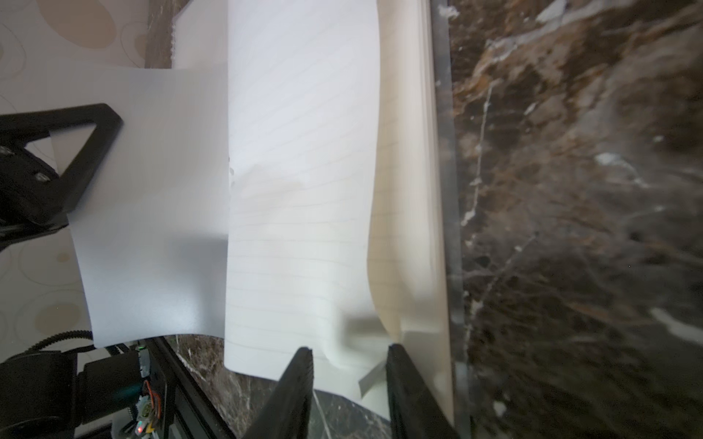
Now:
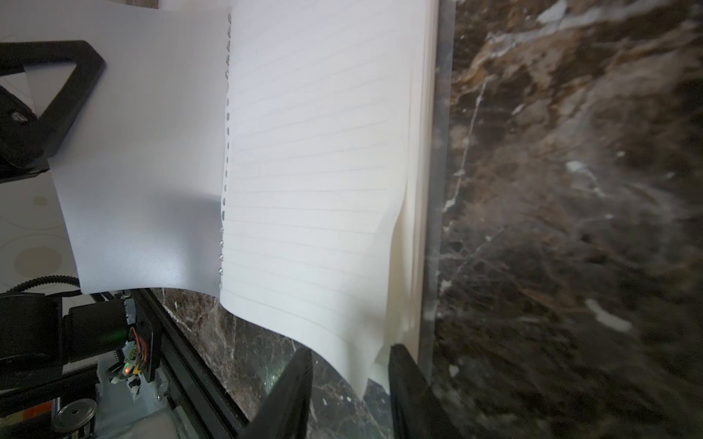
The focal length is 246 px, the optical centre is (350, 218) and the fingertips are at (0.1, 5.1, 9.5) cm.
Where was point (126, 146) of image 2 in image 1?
[138, 194]
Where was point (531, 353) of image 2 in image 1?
[592, 381]
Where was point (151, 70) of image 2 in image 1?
[162, 123]
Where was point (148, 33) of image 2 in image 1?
[160, 91]
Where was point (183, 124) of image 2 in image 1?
[192, 169]
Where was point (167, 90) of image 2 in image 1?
[176, 140]
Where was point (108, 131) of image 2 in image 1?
[121, 182]
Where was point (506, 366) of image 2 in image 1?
[564, 399]
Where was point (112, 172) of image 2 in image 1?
[124, 220]
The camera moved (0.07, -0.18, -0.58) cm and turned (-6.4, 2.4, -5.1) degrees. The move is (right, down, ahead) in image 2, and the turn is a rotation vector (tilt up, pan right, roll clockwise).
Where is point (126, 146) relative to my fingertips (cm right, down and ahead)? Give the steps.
Same point in image 1: (138, 194)
Lens distortion: small
Corrected for the turn = (138, 194) rotated by (6.4, -2.4, 5.1) degrees = (119, 144)
Parallax in x = 119 − 126 = -7 px, too small to triangulate
Depth ≈ 19.0 cm
Right of the camera ≈ -17.3 cm
Down from the camera ≈ -5.2 cm
Offset = (right, down, depth) − fingertips = (-17.3, -5.2, 19.0) − (0.1, 5.1, 9.5) = (-17.4, -10.3, 9.5) cm
Is that point where the fingertips would close? no
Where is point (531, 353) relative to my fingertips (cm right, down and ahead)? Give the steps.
Same point in image 1: (592, 381)
Lens distortion: small, but non-square pixels can throw off triangulation
Depth ≈ 7.8 cm
Right of the camera ≈ 5.8 cm
Down from the camera ≈ 4.0 cm
Offset = (right, down, depth) − fingertips = (5.8, 4.0, 7.8) − (0.1, 5.1, 9.5) = (5.7, -1.1, -1.7) cm
Is that point where the fingertips would close? no
